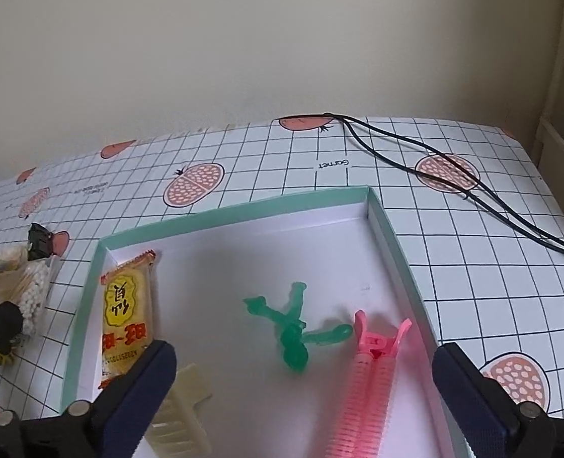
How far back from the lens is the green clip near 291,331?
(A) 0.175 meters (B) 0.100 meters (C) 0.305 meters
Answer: A
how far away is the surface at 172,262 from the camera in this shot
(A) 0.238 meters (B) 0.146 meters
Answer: A
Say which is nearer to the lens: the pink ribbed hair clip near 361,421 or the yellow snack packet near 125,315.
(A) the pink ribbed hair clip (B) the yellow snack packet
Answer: A
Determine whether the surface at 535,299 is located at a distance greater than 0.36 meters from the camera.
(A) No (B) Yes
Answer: A
